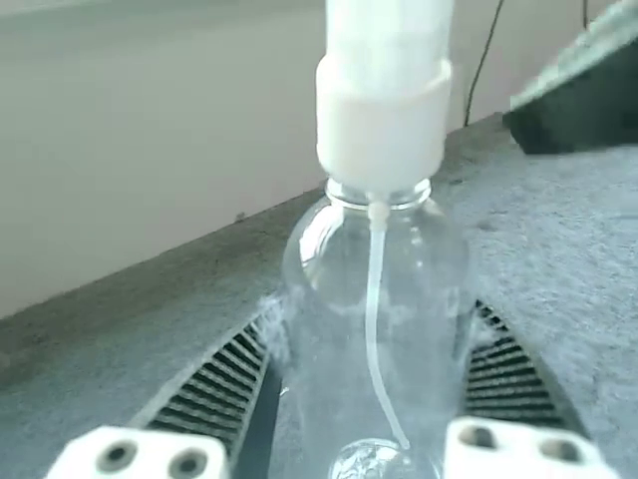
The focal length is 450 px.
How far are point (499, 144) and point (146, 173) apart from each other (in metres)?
0.443

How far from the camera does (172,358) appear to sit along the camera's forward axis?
32.9cm

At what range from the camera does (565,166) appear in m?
0.511

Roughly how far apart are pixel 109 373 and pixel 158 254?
170mm

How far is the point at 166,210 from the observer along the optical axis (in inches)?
18.42

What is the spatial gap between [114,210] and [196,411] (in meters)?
0.396

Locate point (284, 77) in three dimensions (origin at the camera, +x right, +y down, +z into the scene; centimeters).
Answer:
(-3.7, -17.6, 49.4)

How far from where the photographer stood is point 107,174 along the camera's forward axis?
0.425 m

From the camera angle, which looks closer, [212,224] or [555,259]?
[555,259]

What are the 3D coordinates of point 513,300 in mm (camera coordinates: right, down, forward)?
(141, 45, 327)

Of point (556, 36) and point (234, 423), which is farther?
point (556, 36)

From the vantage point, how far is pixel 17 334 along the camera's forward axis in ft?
1.267

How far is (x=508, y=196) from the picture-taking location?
46.9cm

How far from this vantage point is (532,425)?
0.275 feet

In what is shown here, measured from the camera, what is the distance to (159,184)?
45.5cm

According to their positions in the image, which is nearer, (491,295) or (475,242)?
(491,295)

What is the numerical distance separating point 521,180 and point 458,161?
0.306ft
